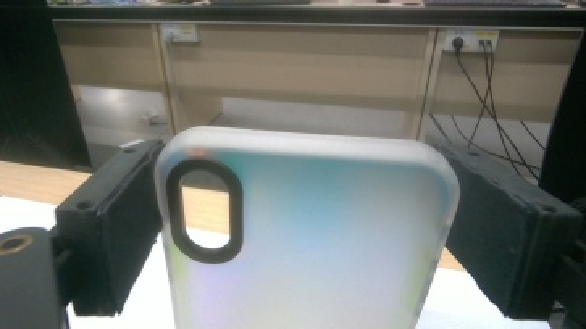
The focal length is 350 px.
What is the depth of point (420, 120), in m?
1.522
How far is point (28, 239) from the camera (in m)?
0.066
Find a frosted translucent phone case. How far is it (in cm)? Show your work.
Position in the image: (349, 199)
Edges: (165, 228), (447, 228)
Apparent size = 447 - 165 = 282 px
Real size ≈ 6.8 cm
Distance = focal length × real size / apparent size = 350 × 6.8 / 282 = 8.4 cm
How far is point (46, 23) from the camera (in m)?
1.241
